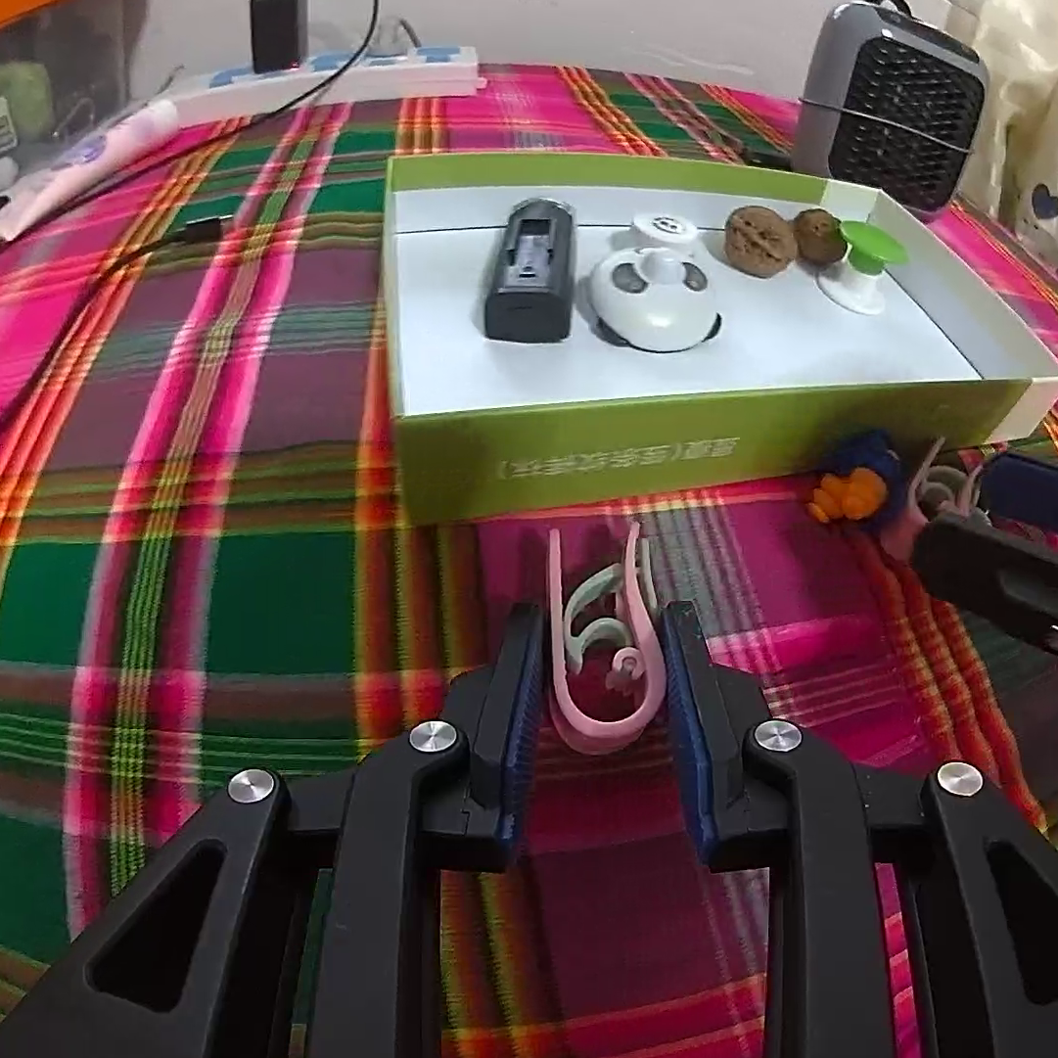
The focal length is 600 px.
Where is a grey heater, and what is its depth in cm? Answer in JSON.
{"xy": [893, 95], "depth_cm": 26.5}
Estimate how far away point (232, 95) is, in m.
0.308
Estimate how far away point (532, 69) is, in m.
0.444
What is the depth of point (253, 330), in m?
0.177
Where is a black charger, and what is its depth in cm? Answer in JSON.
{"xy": [529, 283], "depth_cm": 17.7}
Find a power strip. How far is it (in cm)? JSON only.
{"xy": [345, 70], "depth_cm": 32.7}
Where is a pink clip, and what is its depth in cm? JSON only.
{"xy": [599, 713], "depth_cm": 11.8}
